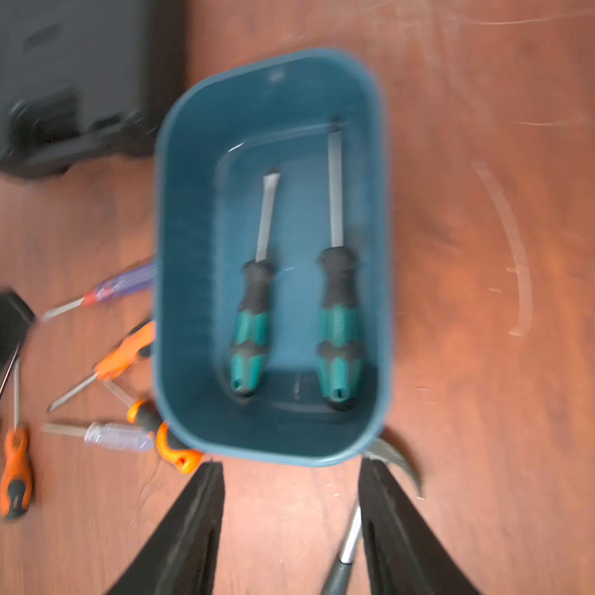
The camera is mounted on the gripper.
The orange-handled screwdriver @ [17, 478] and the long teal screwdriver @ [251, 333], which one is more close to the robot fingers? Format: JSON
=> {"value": "long teal screwdriver"}
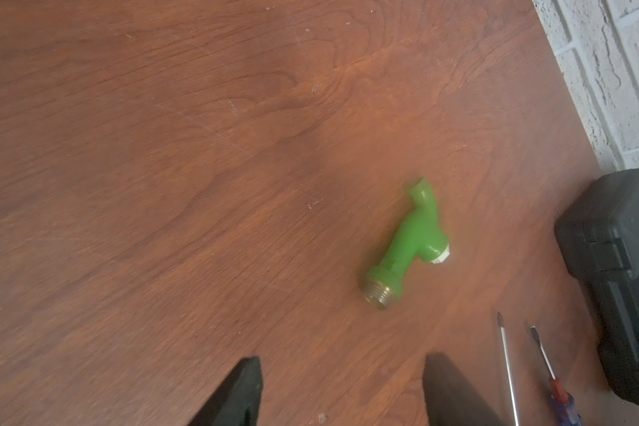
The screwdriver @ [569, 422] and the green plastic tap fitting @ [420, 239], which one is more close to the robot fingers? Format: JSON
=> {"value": "green plastic tap fitting"}
